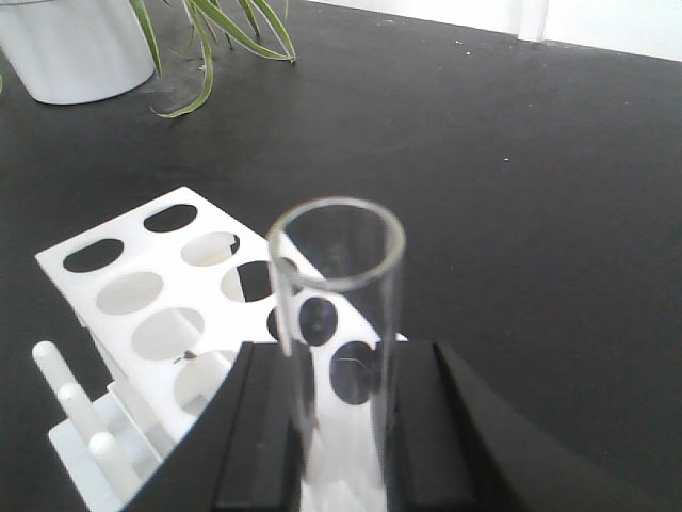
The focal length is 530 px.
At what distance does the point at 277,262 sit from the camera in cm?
8.5

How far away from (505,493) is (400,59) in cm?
61.3

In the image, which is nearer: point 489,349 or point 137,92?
point 489,349

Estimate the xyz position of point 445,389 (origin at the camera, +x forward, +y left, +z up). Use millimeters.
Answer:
(98, -20, -28)

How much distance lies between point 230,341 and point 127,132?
41.2cm

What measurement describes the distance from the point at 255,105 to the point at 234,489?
0.513 metres

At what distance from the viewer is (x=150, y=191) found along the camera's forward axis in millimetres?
430

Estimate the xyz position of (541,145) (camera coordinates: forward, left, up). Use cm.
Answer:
(43.9, -16.8, 7.7)

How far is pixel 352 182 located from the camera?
41.6 cm

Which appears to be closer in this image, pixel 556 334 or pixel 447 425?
pixel 447 425

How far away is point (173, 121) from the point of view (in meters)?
0.532

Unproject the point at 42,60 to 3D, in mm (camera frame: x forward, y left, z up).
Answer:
(537, 301, 181)

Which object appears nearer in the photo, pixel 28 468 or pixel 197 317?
pixel 197 317

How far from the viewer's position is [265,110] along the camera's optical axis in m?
0.539

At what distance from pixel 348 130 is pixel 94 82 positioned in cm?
28.5

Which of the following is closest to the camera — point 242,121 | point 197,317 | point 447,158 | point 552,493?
point 552,493

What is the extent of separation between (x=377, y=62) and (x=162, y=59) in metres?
0.273

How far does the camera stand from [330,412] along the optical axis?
0.098 meters

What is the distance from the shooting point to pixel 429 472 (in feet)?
0.260

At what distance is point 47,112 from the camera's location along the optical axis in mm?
566

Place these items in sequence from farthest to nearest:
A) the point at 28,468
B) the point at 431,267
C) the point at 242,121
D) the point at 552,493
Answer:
the point at 242,121 → the point at 431,267 → the point at 28,468 → the point at 552,493

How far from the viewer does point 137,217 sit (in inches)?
9.05

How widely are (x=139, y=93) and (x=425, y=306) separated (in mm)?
442
